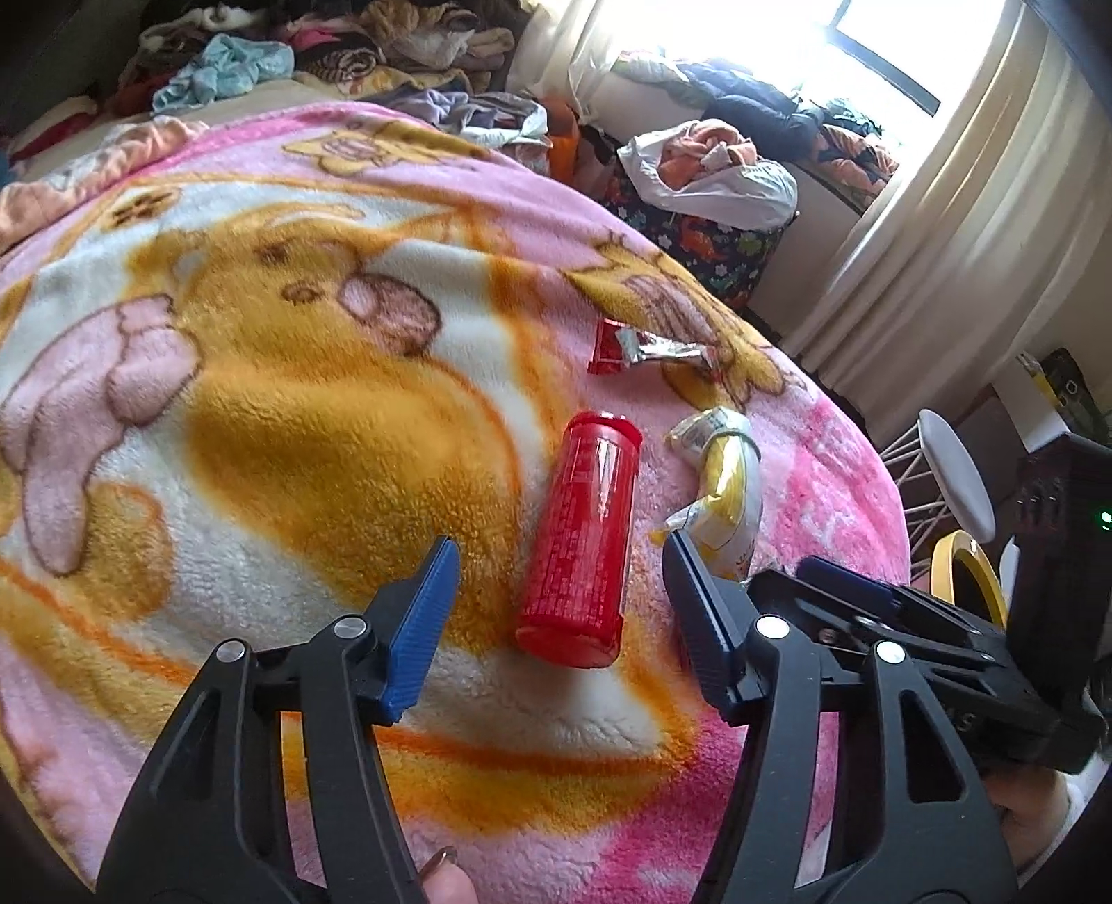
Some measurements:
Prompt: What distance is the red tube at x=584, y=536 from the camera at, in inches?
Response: around 5.0 in

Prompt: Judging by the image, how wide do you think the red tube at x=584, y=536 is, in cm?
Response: around 3.0 cm

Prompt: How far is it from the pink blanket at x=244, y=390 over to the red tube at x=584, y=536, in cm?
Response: around 14.3 cm

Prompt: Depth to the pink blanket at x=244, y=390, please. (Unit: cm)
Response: around 13.8 cm

